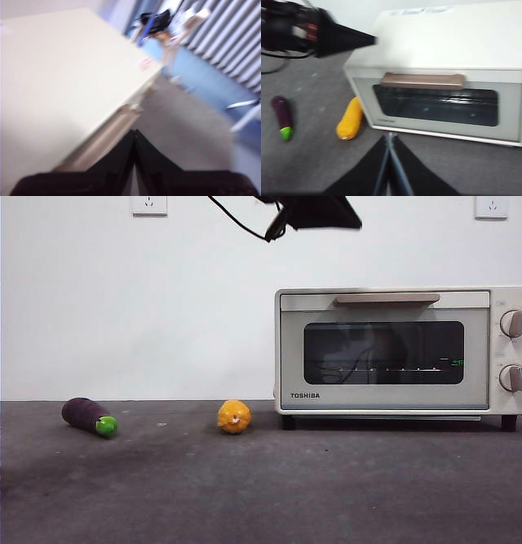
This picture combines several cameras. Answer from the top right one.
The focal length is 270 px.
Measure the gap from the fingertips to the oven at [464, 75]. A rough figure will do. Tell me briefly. Close to 30 cm.
